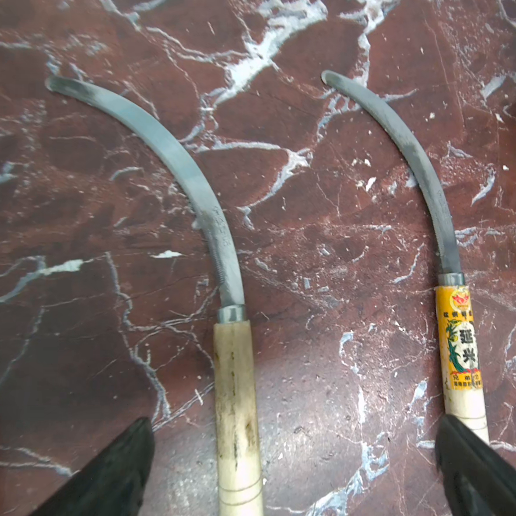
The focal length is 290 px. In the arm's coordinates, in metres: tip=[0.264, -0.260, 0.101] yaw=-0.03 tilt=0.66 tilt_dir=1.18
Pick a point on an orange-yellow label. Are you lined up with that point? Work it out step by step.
Orange-yellow label: at (458, 336)
Where the gripper would land if lowered vertically: (256, 371)
Error right in the image ≈ 0.129 m
Error up in the image ≈ 0.018 m
Image right, in the arm's axes = (cos(yaw), sin(yaw)) = (cos(-0.03), sin(-0.03)) = (1.000, -0.030)
Image up, in the arm's axes = (-sin(yaw), cos(yaw)) = (0.030, 1.000)
Move = error right × image right + error up × image up = 0.129 × (1.000, -0.030) + 0.018 × (0.030, 1.000) = (0.130, 0.014) m
New position = tip + move = (0.264, -0.260) + (0.130, 0.014) = (0.394, -0.246) m
Distance to move = √(0.130² + 0.014²) = 0.131 m
Lined up (within 0.02 m)? 0.131 ≥ 0.02, so no
